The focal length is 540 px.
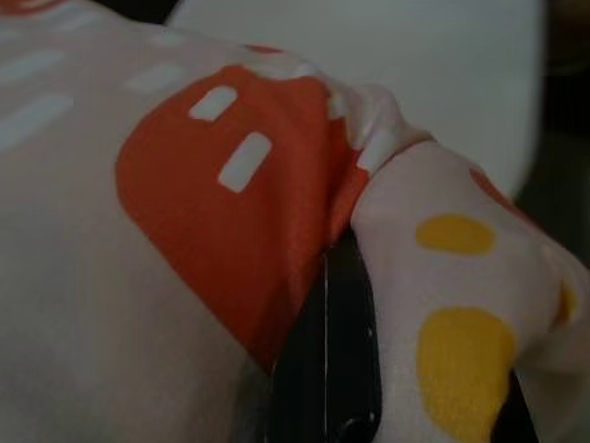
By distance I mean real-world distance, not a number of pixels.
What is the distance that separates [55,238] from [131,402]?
0.028 metres

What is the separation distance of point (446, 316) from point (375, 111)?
6.7cm

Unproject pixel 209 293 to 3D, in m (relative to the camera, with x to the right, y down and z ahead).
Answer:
(-0.013, 0.011, 0.087)

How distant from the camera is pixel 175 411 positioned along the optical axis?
77mm

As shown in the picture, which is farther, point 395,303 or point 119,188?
point 119,188

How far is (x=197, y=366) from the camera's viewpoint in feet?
0.265

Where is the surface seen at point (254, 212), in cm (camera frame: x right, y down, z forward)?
(-0.7, -0.2, 9.6)

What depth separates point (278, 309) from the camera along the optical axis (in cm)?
8.9

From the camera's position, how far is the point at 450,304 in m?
0.068

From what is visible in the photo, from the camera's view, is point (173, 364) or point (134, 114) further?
point (134, 114)

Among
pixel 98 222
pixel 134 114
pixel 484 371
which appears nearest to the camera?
pixel 484 371

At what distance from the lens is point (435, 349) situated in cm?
6.4

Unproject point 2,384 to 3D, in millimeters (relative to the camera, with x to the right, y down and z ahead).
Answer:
(-37, 20, 73)

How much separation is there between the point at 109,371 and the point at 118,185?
3.2 centimetres

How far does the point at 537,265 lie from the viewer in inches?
2.96

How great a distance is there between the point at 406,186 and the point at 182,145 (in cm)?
4.3

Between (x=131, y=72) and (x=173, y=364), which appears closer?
(x=173, y=364)

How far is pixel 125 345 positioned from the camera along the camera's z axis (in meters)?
0.078

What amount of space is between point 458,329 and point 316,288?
0.024m

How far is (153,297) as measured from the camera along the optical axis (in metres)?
0.083

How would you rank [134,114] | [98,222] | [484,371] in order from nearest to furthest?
[484,371], [98,222], [134,114]

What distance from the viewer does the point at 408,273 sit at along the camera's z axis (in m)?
0.076

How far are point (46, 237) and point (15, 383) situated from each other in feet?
0.073
